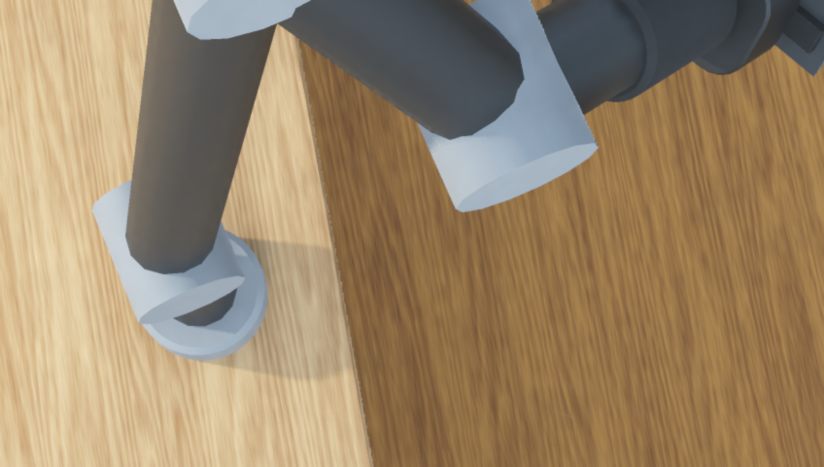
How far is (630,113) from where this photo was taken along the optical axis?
200.6cm

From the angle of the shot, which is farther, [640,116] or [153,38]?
[640,116]

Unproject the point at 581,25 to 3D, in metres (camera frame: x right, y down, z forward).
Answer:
(0.068, -0.083, 0.821)

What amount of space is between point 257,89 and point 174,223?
16.4 centimetres

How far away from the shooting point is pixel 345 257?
1.98 metres

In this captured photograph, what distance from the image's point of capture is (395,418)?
195.3 cm

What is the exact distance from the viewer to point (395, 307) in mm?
1972

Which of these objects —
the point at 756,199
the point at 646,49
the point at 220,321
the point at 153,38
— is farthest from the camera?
the point at 756,199

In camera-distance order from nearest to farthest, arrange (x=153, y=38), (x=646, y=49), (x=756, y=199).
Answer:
(x=153, y=38)
(x=646, y=49)
(x=756, y=199)

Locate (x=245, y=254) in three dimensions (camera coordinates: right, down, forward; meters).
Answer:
(-0.101, 0.013, 1.246)

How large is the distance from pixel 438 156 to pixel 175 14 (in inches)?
5.21

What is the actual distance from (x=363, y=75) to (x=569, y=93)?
100mm

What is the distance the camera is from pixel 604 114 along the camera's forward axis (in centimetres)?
200.6

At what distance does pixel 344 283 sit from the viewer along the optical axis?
1977mm

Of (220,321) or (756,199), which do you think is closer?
(220,321)

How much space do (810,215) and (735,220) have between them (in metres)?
0.07

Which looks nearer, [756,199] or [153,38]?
[153,38]

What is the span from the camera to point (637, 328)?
196.8 cm

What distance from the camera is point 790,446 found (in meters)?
1.95

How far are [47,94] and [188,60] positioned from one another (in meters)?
0.57

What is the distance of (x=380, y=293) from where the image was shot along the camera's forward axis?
6.479 feet

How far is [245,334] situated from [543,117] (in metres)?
0.50

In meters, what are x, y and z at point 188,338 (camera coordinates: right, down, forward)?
(-0.134, 0.063, 1.237)
